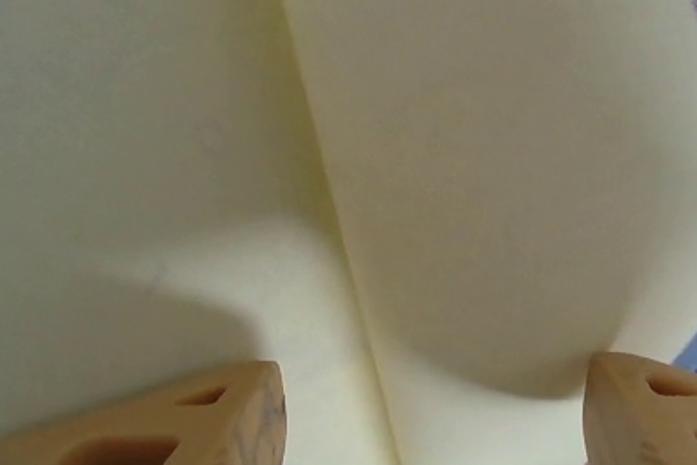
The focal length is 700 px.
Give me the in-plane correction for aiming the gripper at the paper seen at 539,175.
right: 1.5cm and up: 2.4cm

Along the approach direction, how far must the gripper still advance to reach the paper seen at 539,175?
~1.6cm

